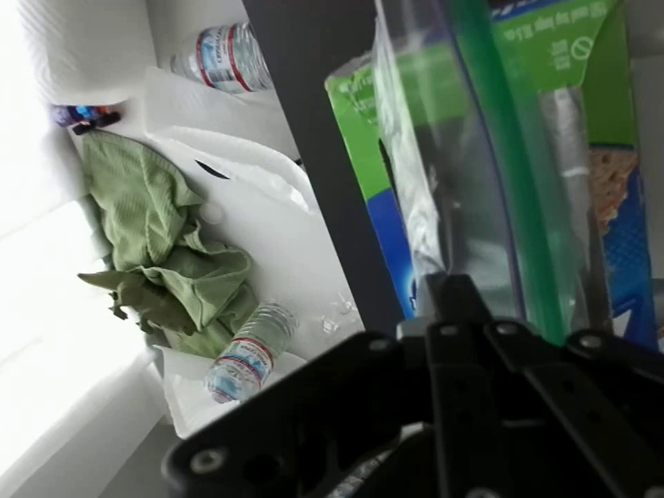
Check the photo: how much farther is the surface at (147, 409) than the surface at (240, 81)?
316 millimeters.
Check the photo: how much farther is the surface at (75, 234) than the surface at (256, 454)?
587 millimeters.
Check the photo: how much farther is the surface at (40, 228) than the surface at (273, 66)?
310 millimeters.
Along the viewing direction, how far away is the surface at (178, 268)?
652 millimeters.
